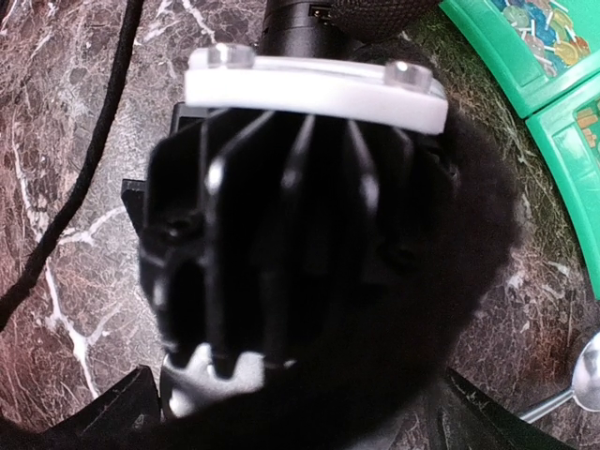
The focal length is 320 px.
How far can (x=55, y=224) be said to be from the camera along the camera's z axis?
169mm

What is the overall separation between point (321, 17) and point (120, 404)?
0.455 feet

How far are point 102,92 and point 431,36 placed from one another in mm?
230

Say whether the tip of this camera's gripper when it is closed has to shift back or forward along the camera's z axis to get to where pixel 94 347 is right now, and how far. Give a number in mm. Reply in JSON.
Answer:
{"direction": "forward", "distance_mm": 64}

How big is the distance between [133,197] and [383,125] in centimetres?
9.4

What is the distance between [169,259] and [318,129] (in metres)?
0.02

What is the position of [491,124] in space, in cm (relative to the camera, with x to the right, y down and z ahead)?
(12.9, -6.5, 17.2)

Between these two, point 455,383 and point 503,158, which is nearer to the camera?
point 455,383

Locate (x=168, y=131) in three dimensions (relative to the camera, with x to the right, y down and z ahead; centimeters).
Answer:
(-7.2, -5.5, 17.5)

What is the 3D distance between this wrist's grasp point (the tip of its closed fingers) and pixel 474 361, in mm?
124

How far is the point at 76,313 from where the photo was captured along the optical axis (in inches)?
6.33

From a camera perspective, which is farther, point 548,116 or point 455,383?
point 548,116

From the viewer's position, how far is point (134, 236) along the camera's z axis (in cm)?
16.7

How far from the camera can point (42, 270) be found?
0.17 metres

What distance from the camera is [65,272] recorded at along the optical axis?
0.17 meters

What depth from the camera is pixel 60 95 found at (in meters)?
0.18

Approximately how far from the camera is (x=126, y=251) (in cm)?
16.6

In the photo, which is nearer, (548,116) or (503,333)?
(548,116)

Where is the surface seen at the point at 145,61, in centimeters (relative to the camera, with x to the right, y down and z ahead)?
(-9.9, -11.1, 18.3)

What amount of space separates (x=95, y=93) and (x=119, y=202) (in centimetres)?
8.6

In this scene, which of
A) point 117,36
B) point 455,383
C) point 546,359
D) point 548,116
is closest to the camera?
point 455,383

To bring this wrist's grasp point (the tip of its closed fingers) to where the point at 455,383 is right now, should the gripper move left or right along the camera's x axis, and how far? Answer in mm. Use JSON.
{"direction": "right", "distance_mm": 47}

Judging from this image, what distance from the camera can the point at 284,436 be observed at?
0.297 ft

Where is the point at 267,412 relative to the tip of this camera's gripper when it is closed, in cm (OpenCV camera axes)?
(-0.8, 0.8, -0.2)

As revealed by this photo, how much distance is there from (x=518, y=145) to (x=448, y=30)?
96mm

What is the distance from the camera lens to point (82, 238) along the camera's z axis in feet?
0.55

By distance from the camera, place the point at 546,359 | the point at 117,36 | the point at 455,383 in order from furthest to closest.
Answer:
the point at 117,36 > the point at 546,359 > the point at 455,383
